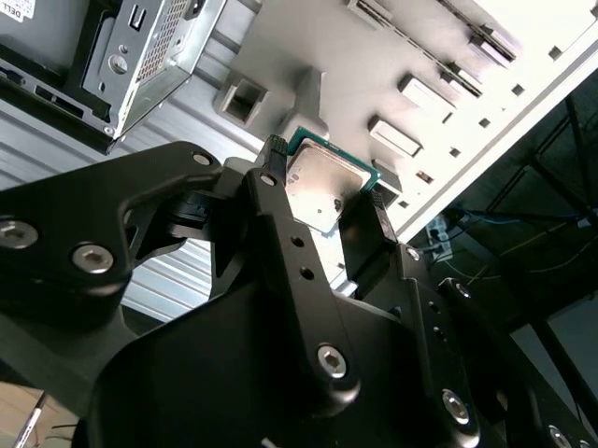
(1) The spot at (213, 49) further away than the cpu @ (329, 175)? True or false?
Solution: true
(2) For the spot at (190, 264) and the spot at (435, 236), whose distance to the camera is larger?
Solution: The farther one is the spot at (435, 236).
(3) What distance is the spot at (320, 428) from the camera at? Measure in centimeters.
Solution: Depth: 6.1 cm.
